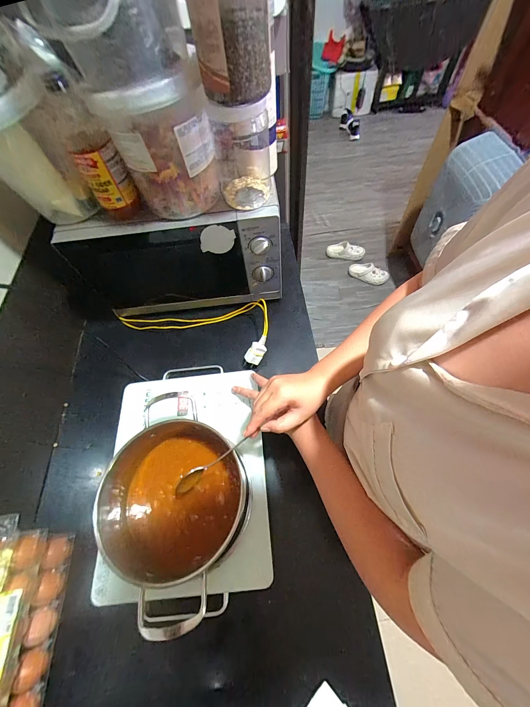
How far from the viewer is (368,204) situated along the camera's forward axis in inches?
79.71

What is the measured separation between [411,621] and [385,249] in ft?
6.20

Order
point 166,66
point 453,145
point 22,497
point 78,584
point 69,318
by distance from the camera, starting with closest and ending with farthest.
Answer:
point 166,66
point 78,584
point 22,497
point 69,318
point 453,145

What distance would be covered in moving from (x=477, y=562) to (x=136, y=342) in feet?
2.33

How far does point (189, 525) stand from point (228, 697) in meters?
0.24

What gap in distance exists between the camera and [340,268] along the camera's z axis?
1785 mm

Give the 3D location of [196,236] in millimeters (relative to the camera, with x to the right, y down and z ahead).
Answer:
(-133, -226, 520)

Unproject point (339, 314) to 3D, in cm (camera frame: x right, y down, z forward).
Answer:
(46.2, -23.7, 163.5)

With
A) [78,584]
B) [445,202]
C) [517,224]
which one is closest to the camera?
[517,224]

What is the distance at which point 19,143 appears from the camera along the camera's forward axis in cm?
41.1

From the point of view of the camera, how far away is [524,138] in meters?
0.92

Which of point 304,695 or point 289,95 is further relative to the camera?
point 289,95

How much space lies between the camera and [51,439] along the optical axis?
1.890 ft

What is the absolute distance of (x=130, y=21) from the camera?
30.1 cm

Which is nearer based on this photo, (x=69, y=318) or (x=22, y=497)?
(x=22, y=497)

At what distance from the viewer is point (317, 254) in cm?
186.5

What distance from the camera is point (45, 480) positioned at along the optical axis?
0.54m

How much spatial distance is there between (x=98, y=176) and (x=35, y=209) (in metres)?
0.17

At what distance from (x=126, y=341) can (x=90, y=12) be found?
1.753 feet

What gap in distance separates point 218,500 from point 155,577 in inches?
4.93

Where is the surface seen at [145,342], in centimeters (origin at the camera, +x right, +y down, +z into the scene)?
(-30.6, -2.7, 67.8)

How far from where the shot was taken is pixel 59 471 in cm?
55.9

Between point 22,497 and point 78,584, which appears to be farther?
point 22,497
